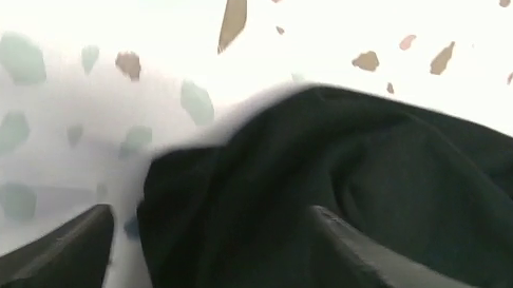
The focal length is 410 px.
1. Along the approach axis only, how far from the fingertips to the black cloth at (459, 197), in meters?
roughly 0.042 meters
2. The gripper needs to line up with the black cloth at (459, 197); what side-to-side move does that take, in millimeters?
right 129 millimeters
